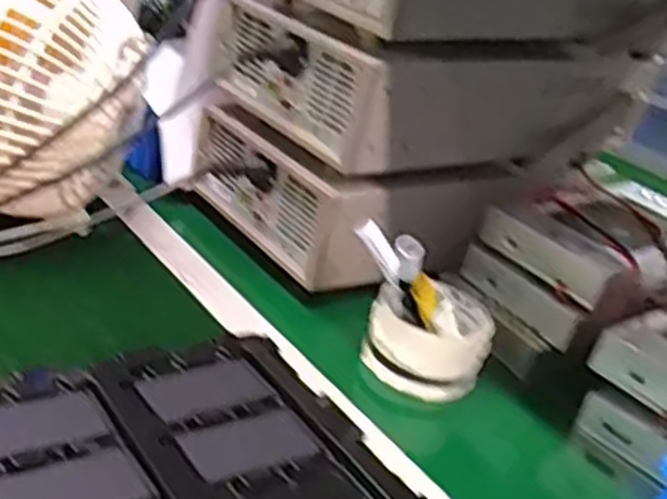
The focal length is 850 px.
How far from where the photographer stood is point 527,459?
2.419ft

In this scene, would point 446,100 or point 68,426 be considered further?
point 446,100

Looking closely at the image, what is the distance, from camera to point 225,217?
0.835m

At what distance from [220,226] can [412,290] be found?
0.927 feet

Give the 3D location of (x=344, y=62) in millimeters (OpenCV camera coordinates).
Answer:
(6, -145, 689)

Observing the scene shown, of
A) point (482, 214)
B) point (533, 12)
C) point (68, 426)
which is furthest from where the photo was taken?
point (482, 214)

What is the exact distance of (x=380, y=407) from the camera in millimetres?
686

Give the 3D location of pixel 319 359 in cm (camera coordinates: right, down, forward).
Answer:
(-1.3, 9.3, 72.2)

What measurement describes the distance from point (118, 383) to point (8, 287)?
7.63 inches

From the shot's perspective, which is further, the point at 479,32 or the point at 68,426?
the point at 479,32

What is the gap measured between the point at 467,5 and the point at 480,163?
15.3 cm

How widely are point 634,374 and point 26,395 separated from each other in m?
0.438

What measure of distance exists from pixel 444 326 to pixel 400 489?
15.6cm

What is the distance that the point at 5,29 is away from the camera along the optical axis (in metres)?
0.639

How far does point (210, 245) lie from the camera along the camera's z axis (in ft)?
2.827

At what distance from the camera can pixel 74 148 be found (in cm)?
65.5

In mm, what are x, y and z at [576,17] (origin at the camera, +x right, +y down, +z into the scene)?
(196, -191, 777)

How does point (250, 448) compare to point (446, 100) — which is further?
point (446, 100)

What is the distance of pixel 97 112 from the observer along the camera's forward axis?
65.4cm

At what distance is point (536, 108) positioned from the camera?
2.624ft

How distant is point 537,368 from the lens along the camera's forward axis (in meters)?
0.721

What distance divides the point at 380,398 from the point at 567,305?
16.6cm

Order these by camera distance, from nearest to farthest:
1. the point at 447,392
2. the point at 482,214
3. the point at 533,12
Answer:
1. the point at 447,392
2. the point at 533,12
3. the point at 482,214
